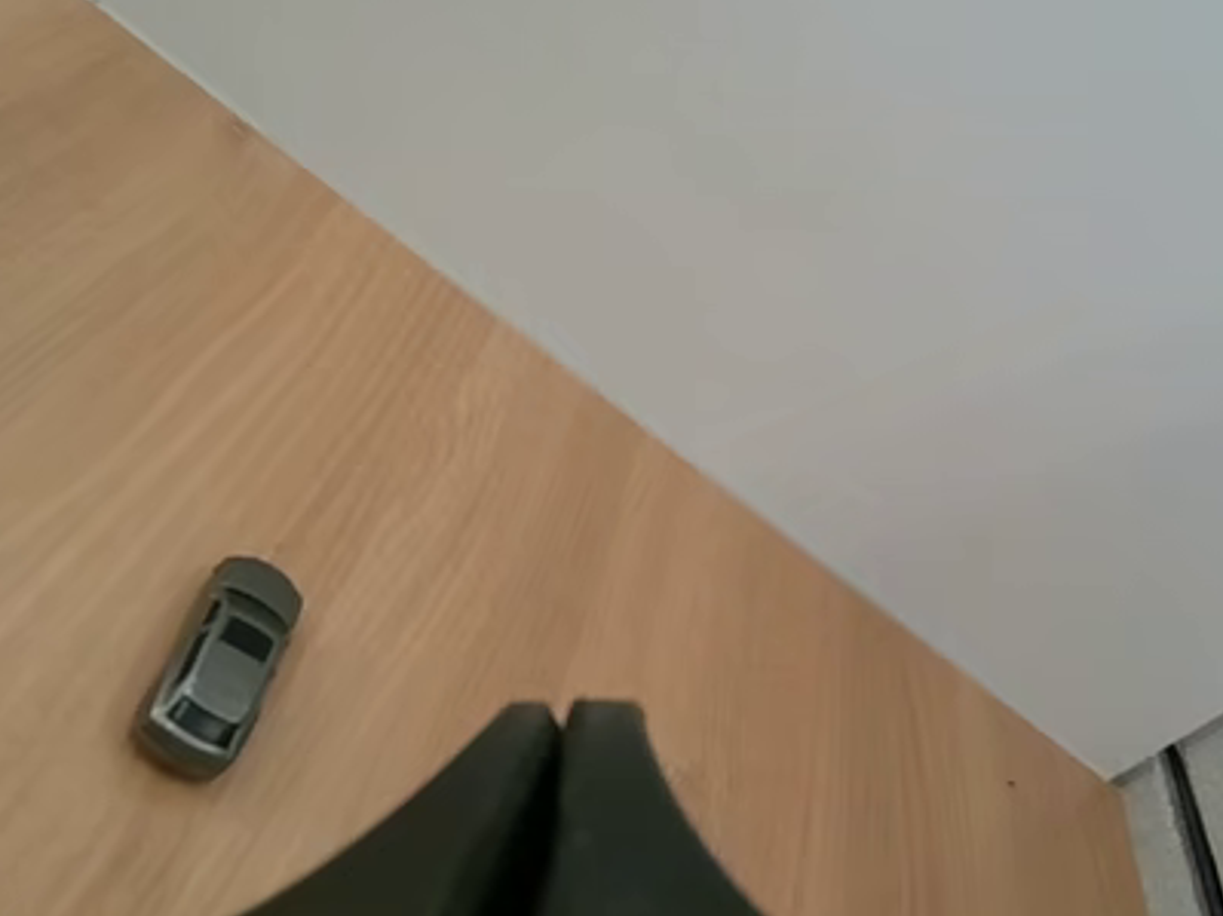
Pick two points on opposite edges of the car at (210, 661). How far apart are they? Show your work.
Physical size ≈ 2.4 cm
Edges: (176, 645), (264, 688)
Size in the image = √((264 − 176)² + (688 − 645)²) = 98 px
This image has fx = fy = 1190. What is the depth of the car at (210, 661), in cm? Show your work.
Distance = focal length × physical size / size in the image = 1190 × 2.4 / 98 = 29.1 cm
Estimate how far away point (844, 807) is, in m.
0.470
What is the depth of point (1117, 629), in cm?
57.3
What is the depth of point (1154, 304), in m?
0.479
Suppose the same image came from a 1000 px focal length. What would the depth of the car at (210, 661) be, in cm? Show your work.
Distance = focal length × physical size / size in the image = 1000 × 2.4 / 98 = 24.5 cm
